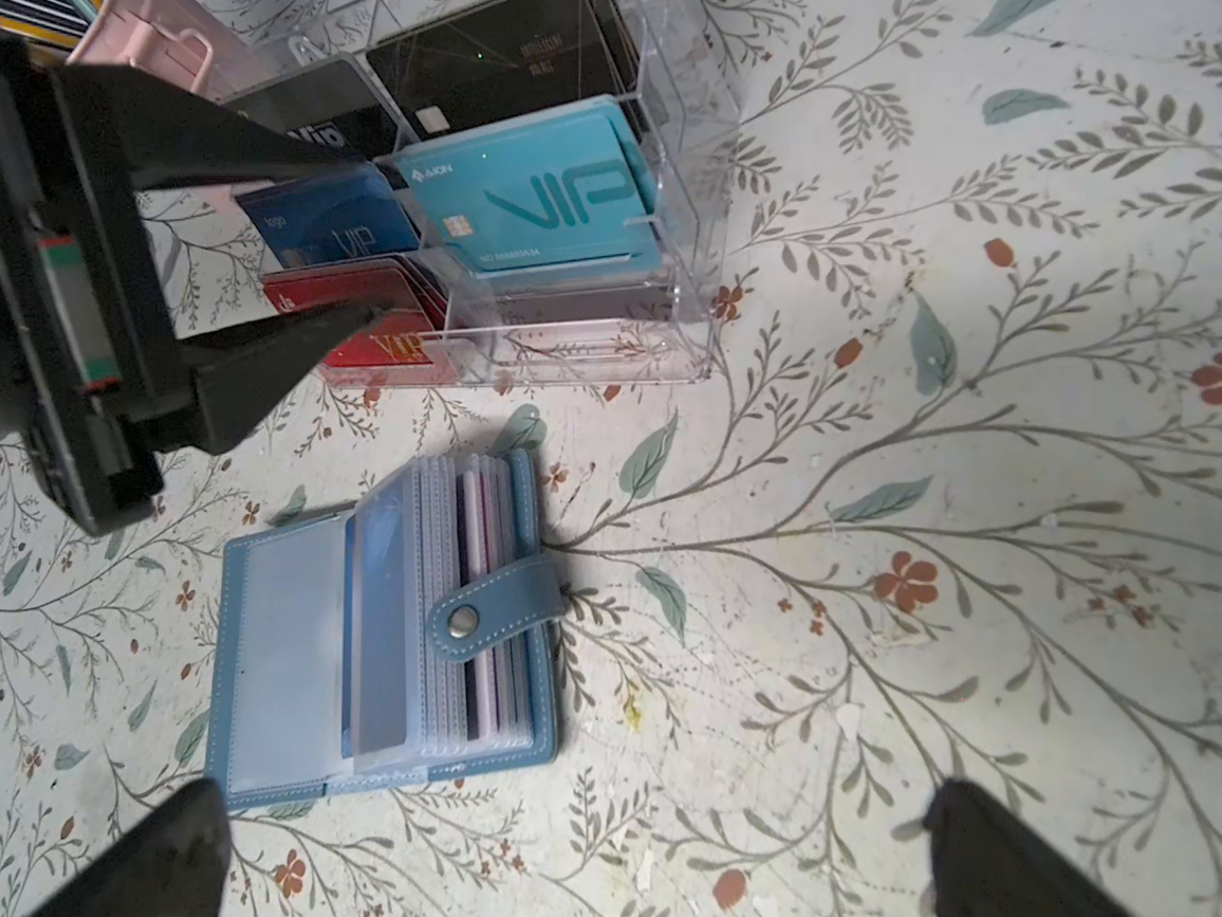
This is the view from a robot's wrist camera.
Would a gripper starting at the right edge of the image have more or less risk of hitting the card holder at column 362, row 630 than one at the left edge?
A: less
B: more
A
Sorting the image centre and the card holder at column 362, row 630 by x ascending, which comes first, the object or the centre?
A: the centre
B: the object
B
